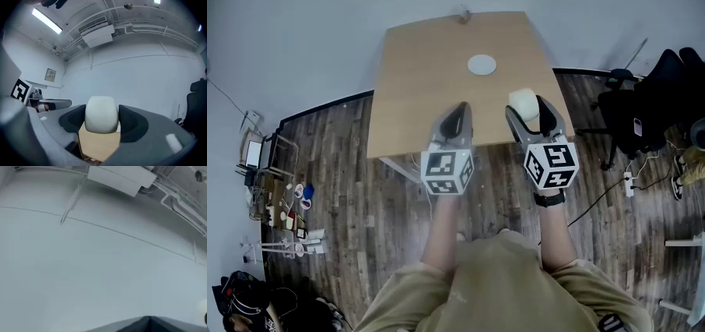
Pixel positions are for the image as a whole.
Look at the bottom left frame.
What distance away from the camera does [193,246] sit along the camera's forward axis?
1.660 metres

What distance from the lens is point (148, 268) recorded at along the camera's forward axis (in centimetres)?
123.1

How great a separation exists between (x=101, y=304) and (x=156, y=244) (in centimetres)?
122.8

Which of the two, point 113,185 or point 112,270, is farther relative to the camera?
point 113,185

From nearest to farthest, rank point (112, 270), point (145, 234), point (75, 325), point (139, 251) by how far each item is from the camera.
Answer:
point (75, 325), point (112, 270), point (139, 251), point (145, 234)

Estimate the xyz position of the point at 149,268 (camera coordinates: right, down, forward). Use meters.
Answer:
(0.629, 0.270, 1.231)

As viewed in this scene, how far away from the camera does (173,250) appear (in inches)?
57.83

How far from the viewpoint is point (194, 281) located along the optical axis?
1238mm

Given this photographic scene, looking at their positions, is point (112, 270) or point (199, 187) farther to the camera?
point (199, 187)

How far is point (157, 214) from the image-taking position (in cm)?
180.8

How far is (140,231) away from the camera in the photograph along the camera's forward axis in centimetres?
150.1

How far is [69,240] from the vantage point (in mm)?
1259

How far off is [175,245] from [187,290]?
0.921 meters

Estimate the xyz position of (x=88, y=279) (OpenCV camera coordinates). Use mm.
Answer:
(-177, 329, 1082)

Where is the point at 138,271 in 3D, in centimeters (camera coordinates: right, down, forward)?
(45.6, 29.2, 119.5)

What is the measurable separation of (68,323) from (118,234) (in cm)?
123.0

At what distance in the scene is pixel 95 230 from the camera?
1.373m

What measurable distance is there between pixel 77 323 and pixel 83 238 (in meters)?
0.953

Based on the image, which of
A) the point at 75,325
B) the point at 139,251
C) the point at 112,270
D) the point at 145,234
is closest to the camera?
the point at 75,325

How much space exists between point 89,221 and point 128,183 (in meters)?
0.815

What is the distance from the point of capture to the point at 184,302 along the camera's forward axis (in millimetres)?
1038

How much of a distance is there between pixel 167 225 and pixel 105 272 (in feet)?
5.234

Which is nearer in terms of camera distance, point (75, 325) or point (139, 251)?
point (75, 325)
